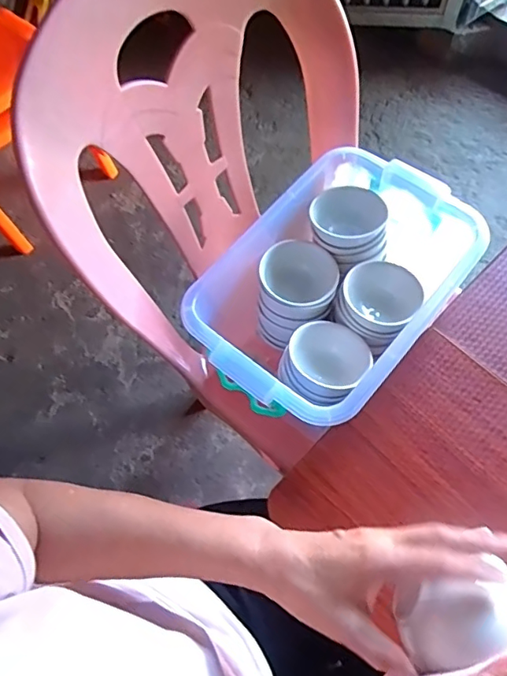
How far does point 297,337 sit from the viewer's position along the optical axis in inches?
24.25

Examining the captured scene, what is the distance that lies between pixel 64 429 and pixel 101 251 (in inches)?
26.81

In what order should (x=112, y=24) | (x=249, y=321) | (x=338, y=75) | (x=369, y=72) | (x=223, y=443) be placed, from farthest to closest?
(x=369, y=72), (x=223, y=443), (x=249, y=321), (x=338, y=75), (x=112, y=24)

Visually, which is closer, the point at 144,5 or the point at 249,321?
the point at 144,5

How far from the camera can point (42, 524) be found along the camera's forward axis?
1.237 ft

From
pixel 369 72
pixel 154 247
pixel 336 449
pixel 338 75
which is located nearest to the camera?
pixel 336 449

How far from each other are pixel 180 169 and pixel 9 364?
74.1 cm

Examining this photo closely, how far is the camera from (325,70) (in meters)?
0.624

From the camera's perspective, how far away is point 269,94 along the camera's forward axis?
1.398m

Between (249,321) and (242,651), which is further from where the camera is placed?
(249,321)

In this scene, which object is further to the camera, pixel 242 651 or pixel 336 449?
pixel 336 449

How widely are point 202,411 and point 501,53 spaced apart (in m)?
1.205

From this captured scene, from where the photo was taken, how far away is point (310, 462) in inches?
21.85

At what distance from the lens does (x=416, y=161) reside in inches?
53.06

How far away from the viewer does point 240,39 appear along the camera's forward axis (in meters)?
0.571

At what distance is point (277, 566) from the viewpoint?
368mm

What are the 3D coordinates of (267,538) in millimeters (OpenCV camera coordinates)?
(10, 146, 381)

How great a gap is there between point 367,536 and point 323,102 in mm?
518

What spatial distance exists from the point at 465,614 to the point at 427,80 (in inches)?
57.26

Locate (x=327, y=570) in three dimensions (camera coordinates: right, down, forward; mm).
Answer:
(50, 155, 349)

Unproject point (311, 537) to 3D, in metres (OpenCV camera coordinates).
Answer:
(0.042, 0.146, 0.383)

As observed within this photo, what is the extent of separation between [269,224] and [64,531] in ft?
1.332

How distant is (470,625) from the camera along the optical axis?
0.342 m
